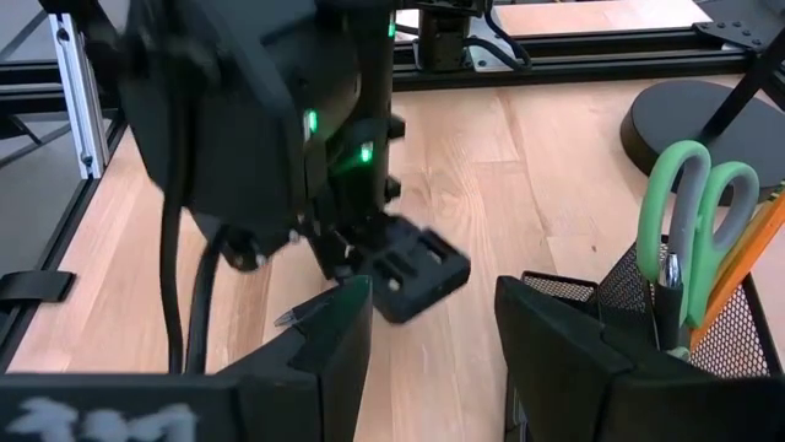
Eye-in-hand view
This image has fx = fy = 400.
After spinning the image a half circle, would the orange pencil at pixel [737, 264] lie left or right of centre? left
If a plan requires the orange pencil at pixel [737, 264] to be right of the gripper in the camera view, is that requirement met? yes
